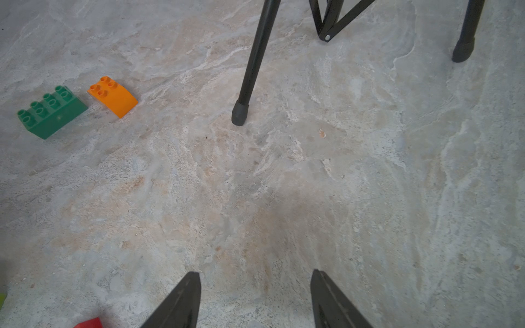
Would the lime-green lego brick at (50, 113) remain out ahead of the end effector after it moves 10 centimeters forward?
yes

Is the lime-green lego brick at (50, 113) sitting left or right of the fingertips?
left

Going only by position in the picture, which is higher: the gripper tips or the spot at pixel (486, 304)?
the gripper tips

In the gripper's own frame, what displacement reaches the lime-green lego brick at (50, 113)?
25.9 centimeters left; 4.8 centimeters up; 17.5 centimeters forward

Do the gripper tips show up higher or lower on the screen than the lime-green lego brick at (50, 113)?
lower

